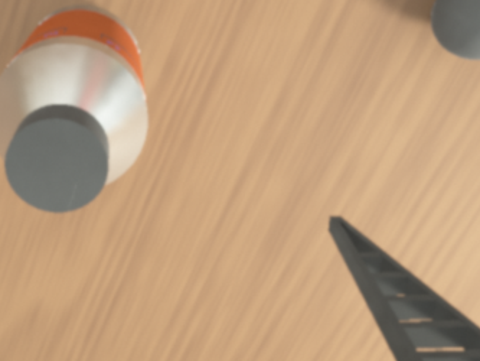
- the bottle at pixel x=70, y=108 range from camera: 15.6 centimeters
- closest between pixel x=285, y=332 and pixel x=277, y=43: Pixel x=277, y=43
- pixel x=458, y=246 camera distance: 35.2 centimeters
- closer: pixel x=202, y=63 or pixel x=205, y=290: Pixel x=202, y=63
